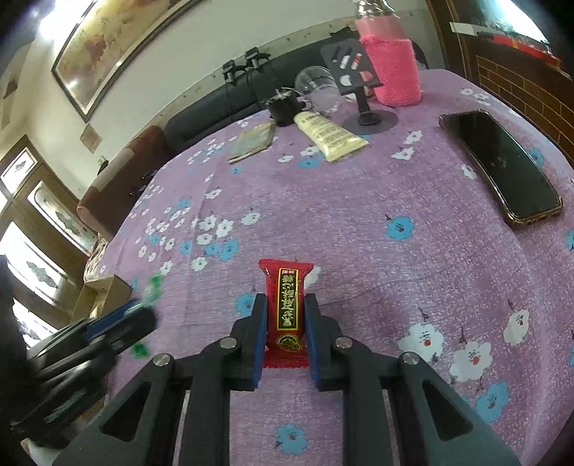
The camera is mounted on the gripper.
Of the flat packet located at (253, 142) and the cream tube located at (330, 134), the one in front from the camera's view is the cream tube.
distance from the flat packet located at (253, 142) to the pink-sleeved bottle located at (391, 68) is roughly 262 mm
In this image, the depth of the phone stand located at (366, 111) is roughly 263 mm.
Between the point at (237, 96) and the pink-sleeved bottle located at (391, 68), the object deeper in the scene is the point at (237, 96).
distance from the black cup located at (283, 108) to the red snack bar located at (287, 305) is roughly 350 mm
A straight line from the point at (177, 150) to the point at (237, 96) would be 630 mm long.
